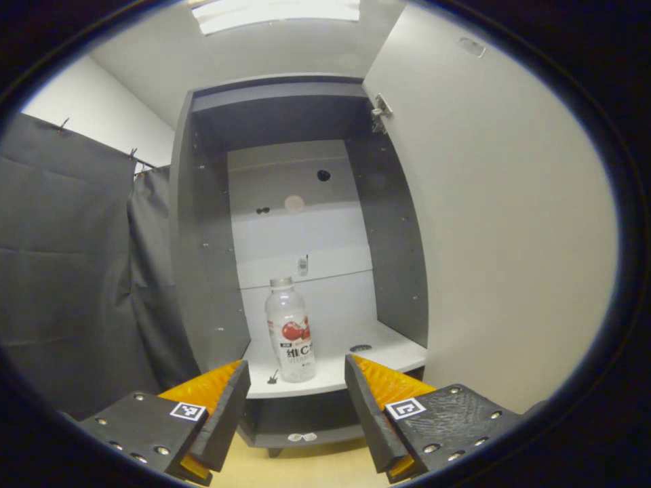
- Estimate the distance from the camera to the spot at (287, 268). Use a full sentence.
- Looking through the camera, the spot at (287, 268) is about 57.5 centimetres away.
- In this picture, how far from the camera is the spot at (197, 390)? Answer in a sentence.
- The distance from the camera to the spot at (197, 390) comes out to 7.6 centimetres.
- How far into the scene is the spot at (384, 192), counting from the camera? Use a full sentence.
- Seen from the camera, the spot at (384, 192) lies at a depth of 45.4 centimetres.
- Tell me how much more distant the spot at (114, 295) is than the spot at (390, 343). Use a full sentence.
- Taking the spot at (390, 343) as the reference, the spot at (114, 295) is farther away by 18.1 centimetres.
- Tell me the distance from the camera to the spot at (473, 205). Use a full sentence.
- Measured from the camera, the spot at (473, 205) is 21.1 centimetres away.
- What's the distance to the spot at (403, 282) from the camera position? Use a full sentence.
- The estimated depth of the spot at (403, 282) from the camera is 43.8 centimetres.
